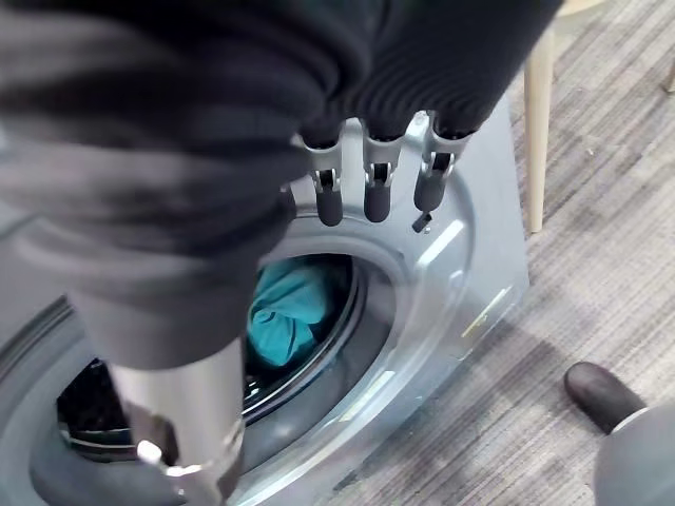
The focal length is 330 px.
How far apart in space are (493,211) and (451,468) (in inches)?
17.49

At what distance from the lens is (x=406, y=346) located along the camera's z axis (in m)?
0.40

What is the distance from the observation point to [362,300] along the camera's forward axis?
0.36 m

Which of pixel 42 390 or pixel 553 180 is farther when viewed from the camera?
pixel 553 180

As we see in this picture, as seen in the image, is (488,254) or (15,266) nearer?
(15,266)

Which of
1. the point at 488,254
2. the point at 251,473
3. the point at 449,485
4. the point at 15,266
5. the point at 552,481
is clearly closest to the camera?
the point at 15,266

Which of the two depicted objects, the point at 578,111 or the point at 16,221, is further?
the point at 578,111

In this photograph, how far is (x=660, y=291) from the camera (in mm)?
491

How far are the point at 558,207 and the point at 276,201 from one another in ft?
2.28

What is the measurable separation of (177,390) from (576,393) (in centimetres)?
58.6

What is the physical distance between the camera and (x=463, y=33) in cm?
6.2

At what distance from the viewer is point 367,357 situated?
1.295 feet

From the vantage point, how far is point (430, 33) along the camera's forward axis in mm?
60

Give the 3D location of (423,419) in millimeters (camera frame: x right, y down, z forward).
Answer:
(177, 261, 582)

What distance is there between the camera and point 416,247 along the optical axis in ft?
0.93

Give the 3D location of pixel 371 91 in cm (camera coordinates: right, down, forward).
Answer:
(1.2, -4.2, 7.8)

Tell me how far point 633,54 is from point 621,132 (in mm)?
184

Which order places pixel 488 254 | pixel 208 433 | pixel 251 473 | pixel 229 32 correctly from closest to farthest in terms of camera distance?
pixel 229 32, pixel 208 433, pixel 488 254, pixel 251 473

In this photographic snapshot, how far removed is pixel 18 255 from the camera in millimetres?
136

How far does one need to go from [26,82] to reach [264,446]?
45.4 centimetres

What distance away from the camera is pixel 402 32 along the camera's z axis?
59mm

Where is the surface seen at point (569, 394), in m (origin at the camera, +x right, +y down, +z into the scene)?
(0.365, 0.186, 0.492)

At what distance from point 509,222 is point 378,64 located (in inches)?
12.89
